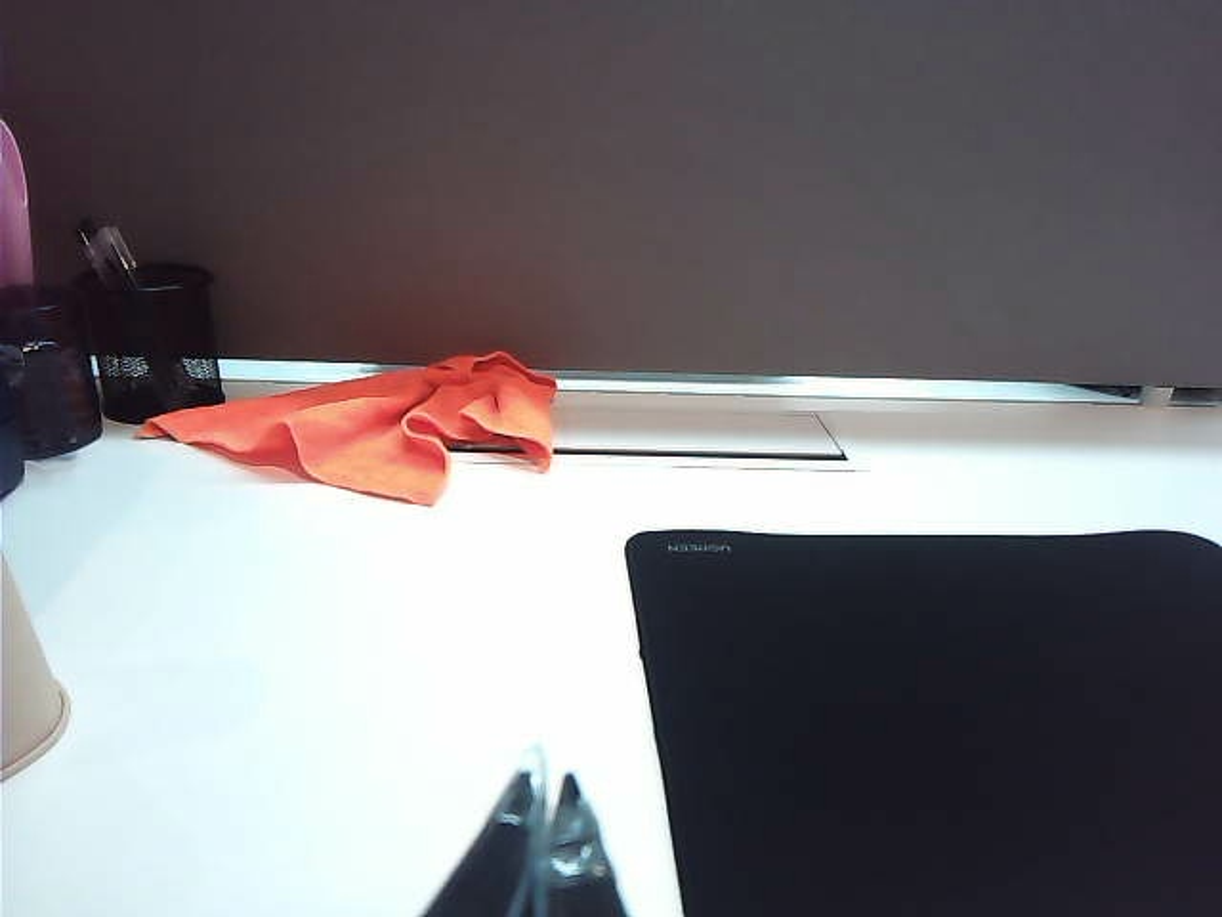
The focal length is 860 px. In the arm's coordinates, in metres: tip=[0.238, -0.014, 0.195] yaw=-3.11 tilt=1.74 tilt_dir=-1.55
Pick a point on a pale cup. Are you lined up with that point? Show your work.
Pale cup: pixel (23, 677)
Going straight down, the gripper lands: below the image
Offset right in the image ≈ -0.218 m
Offset up in the image ≈ 0.204 m
Image right, in the arm's axes = (cos(yaw), sin(yaw)) = (cos(-3.11), sin(-3.11)) = (-1.000, -0.032)
Image up, in the arm's axes = (-sin(yaw), cos(yaw)) = (0.032, -1.000)
Move = offset right · image right + offset up · image up = -0.218 · (-1.000, -0.032) + 0.204 · (0.032, -1.000) = (0.225, -0.197) m
Goal = tip + move = (0.238, -0.014) + (0.225, -0.197) = (0.463, -0.211) m
Distance to move = √(0.225² + (-0.197)²) = 0.299 m
Lined up (within 0.02 m)? 0.299 ≥ 0.02, so no
